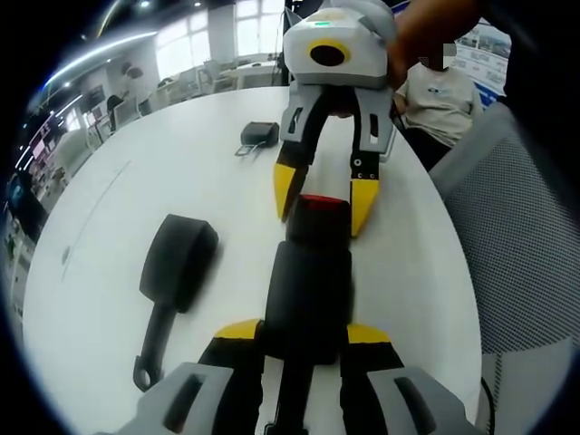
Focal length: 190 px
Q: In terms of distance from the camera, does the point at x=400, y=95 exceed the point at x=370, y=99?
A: yes
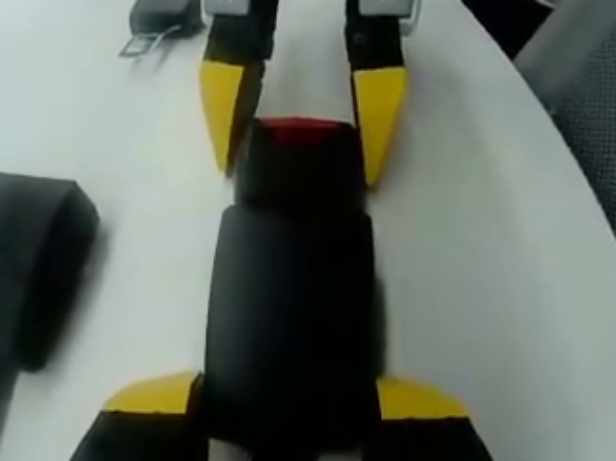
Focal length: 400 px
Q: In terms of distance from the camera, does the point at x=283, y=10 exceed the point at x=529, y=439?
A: yes
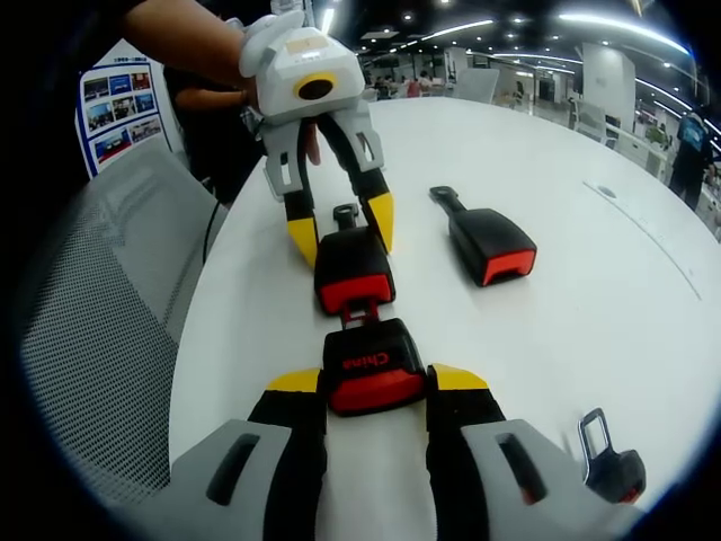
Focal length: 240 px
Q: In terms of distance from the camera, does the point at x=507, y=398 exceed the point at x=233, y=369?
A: no
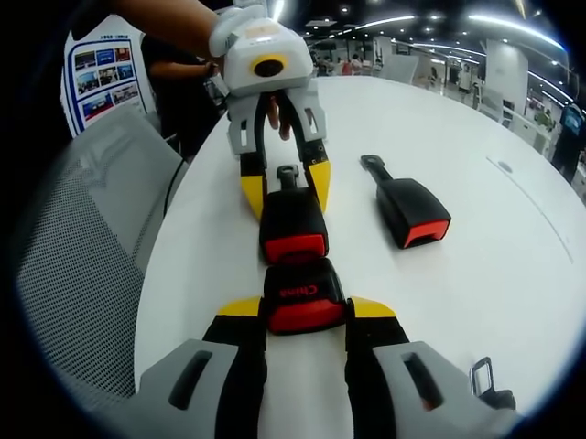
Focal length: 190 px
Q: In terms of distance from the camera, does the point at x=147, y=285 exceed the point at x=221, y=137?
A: no
